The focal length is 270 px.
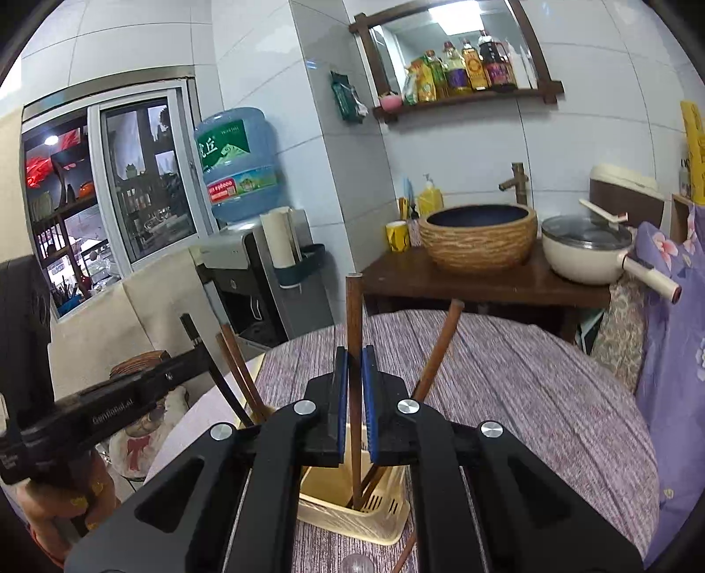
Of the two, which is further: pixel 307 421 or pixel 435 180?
pixel 435 180

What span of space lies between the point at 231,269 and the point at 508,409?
83.8 centimetres

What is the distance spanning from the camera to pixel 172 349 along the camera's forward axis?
2.730ft

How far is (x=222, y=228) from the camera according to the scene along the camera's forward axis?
102.3 centimetres

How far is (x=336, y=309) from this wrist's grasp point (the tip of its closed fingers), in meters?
0.942

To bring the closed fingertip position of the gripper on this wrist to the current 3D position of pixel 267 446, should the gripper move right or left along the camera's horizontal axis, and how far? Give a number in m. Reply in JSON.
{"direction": "left", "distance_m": 0.024}

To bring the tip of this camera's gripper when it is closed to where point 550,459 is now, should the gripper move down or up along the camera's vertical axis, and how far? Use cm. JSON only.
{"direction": "down", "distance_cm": 17.4}

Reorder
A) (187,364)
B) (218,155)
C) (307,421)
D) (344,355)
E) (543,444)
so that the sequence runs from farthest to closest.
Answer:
(218,155)
(543,444)
(187,364)
(344,355)
(307,421)

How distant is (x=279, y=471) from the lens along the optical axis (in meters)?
0.051

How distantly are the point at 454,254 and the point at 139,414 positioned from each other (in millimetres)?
716

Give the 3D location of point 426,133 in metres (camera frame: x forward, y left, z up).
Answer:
(0.935, -0.291, 0.602)

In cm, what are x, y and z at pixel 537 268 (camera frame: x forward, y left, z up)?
(64.1, -52.3, 4.7)

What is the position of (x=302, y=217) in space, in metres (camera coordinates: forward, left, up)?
(0.929, 0.181, 0.240)

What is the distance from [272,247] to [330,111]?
0.492 metres

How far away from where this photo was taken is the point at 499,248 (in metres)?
0.613

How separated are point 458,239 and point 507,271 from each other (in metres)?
0.183

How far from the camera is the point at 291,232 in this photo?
0.757 meters

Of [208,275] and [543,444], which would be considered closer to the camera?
[543,444]

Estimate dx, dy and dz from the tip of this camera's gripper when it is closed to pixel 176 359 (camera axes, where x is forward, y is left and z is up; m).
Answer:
(0.016, 0.117, -0.012)

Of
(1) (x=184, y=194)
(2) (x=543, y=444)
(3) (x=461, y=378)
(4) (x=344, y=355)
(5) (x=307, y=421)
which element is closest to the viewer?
(5) (x=307, y=421)

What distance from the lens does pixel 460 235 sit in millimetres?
642

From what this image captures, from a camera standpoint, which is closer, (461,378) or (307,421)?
(307,421)

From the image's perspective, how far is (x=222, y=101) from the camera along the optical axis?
0.896 meters

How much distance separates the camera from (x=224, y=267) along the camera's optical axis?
0.836m

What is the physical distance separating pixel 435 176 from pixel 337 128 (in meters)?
0.442

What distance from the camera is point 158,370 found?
12.2cm

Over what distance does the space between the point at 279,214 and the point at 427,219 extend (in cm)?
46.0
